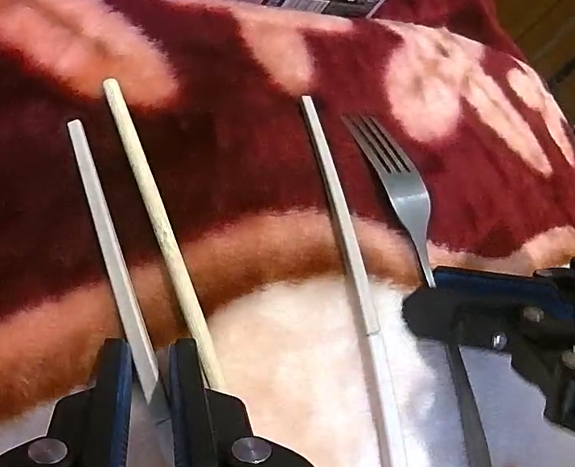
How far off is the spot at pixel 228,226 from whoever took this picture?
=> ~14.7 cm.
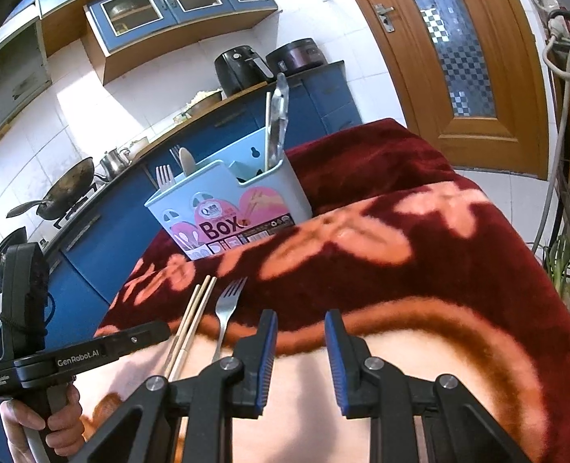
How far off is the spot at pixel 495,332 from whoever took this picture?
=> ~9.1 cm.
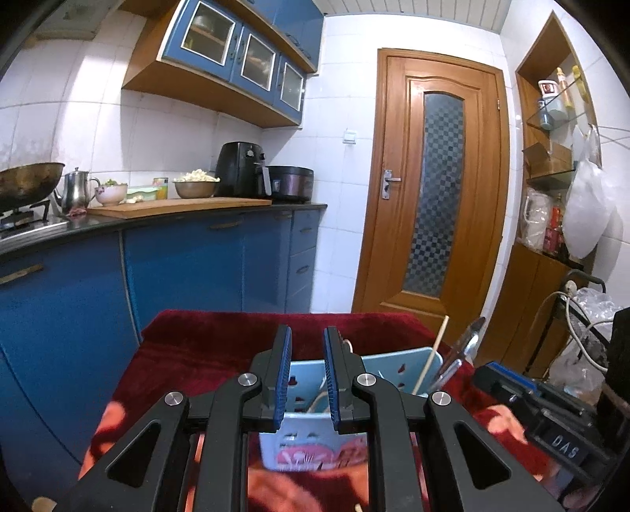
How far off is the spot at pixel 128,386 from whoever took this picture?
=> ~23.4 cm.
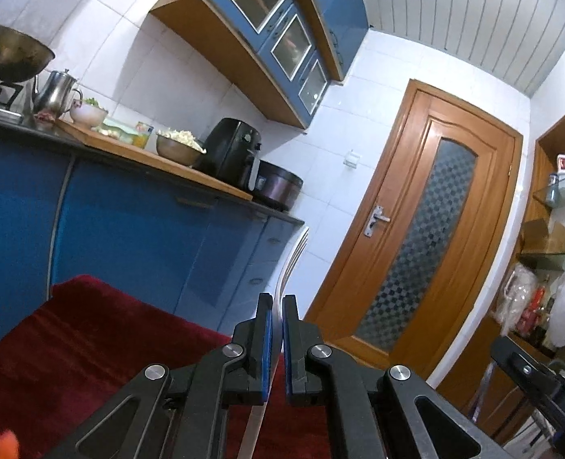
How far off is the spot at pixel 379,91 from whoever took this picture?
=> ~134.9 cm.
